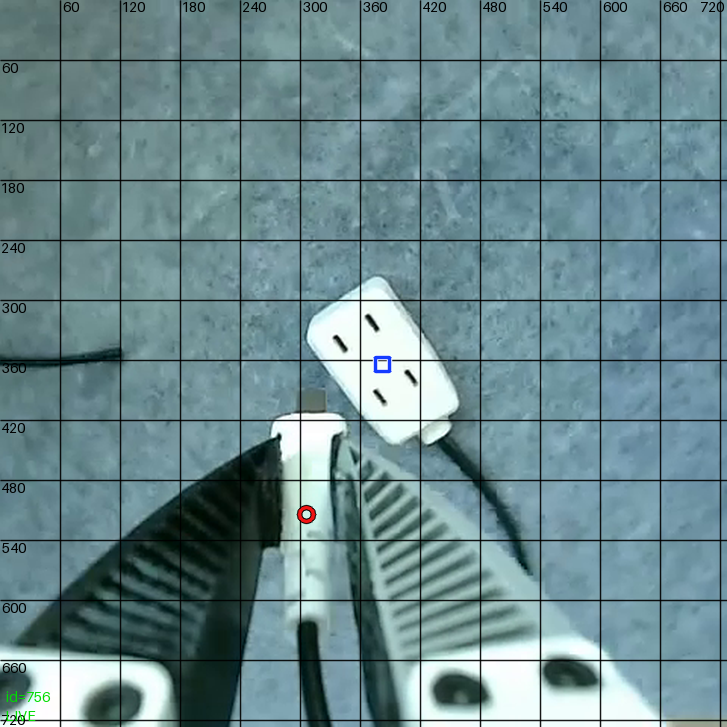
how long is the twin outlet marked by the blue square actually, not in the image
2.3 in.

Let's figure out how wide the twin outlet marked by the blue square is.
1.2 in.

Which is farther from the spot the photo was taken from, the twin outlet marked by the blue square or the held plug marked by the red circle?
The twin outlet.

